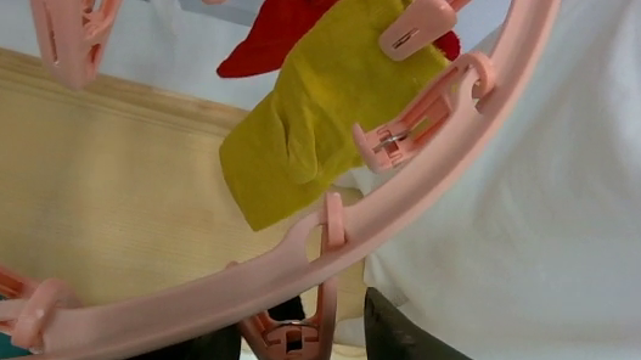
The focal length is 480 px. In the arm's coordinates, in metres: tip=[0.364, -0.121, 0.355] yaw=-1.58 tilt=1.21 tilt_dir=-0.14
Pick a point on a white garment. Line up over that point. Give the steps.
White garment: pixel (539, 268)
Where the gripper would land: (298, 300)
Offset right in the picture: about 0.204 m
Offset up in the picture: about 0.053 m
Picture right, in the arm's axes = (cos(yaw), sin(yaw)) = (cos(-1.58), sin(-1.58)) = (-0.009, -1.000)
Picture up, in the arm's axes = (-sin(yaw), cos(yaw)) = (1.000, -0.009)
Move = offset right * picture right + offset up * picture up = 0.204 * (-0.009, -1.000) + 0.053 * (1.000, -0.009) = (0.051, -0.204) m
Target = tip + move = (0.364, -0.121) + (0.051, -0.204) = (0.415, -0.325) m
Length of the move = sqrt(0.051^2 + (-0.204)^2) = 0.210 m
Lined up before moving (within 0.02 m)? 0.210 >= 0.02, so no
